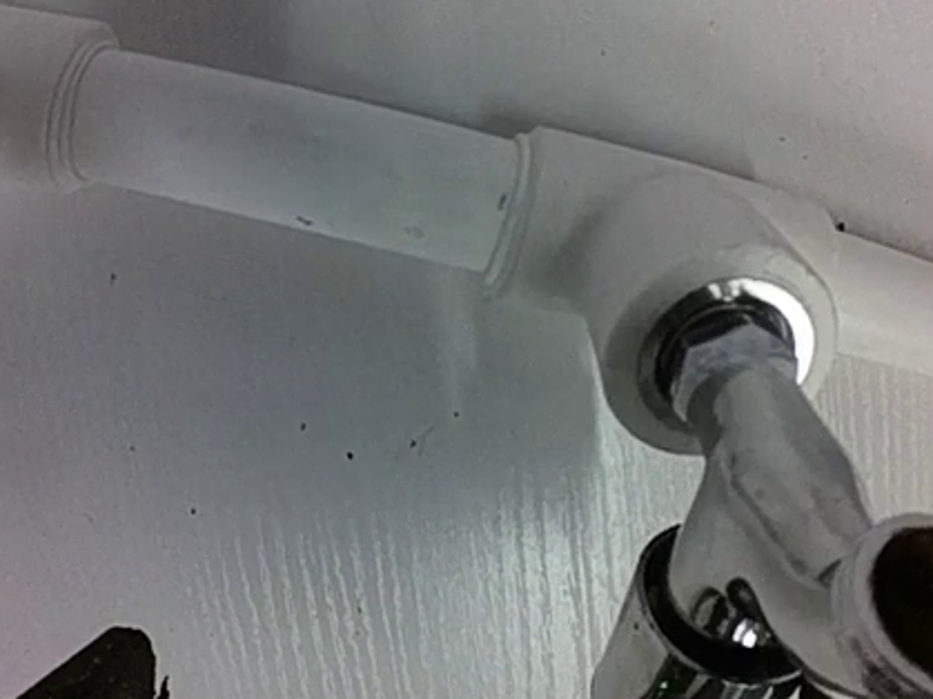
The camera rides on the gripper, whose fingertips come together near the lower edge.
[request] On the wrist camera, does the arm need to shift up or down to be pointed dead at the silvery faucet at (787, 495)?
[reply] up
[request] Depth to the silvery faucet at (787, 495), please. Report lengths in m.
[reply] approximately 0.075 meters
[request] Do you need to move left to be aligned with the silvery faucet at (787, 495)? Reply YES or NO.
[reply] NO
